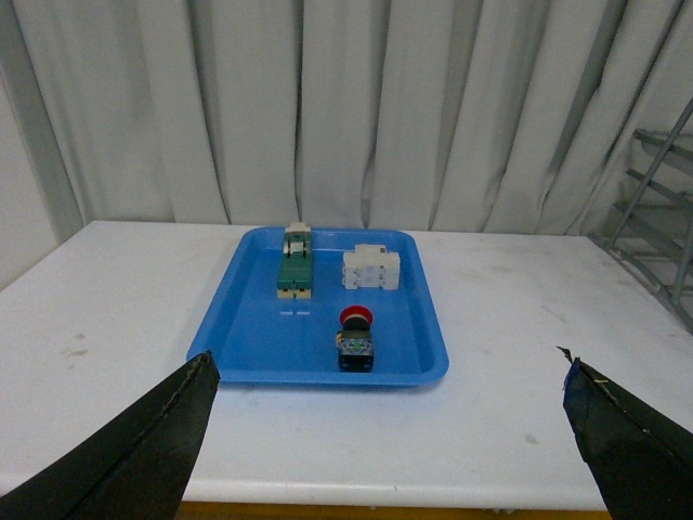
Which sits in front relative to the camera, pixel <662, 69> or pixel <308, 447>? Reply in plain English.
Of pixel <308, 447> and pixel <662, 69>, the one nearer the lens is pixel <308, 447>.
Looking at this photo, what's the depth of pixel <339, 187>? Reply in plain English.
Pixel <339, 187> appears at a camera distance of 69.9 cm.
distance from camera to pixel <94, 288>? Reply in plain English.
The depth of pixel <94, 288> is 57.6 cm.
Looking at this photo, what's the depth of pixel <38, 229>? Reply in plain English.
From where the picture was taken, pixel <38, 229> is about 64.3 cm away.
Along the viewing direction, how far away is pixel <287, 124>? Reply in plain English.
The depth of pixel <287, 124> is 63.6 cm.
